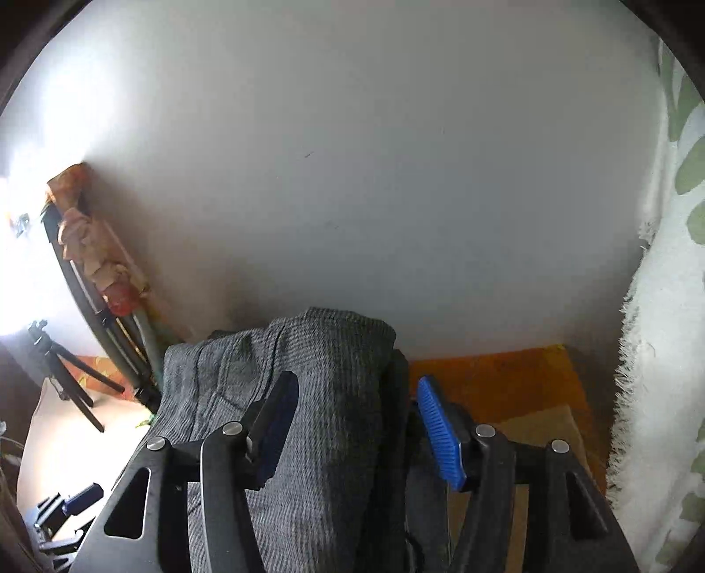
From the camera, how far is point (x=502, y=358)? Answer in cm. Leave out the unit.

28

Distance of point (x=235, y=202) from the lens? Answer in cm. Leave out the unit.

19

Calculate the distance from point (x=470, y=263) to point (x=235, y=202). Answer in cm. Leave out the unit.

20

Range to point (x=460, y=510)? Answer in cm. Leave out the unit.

17

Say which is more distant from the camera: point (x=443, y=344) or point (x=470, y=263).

point (x=443, y=344)

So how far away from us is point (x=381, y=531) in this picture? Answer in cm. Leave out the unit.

11

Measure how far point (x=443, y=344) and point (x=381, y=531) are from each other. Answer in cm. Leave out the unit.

21

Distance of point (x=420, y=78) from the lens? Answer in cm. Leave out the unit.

12

